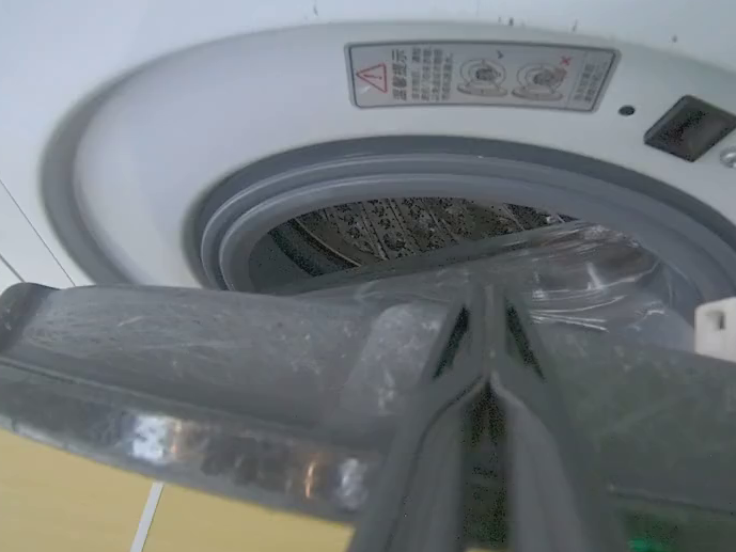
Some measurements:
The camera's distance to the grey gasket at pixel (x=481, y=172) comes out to 20cm.
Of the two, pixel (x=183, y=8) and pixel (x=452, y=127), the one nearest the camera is pixel (x=183, y=8).
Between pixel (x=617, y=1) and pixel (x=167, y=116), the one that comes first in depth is pixel (x=617, y=1).
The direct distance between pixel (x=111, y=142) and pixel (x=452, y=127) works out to 14cm.
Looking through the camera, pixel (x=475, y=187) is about 20cm away.
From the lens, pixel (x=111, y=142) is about 23cm away.
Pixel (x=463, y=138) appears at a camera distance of 19cm.
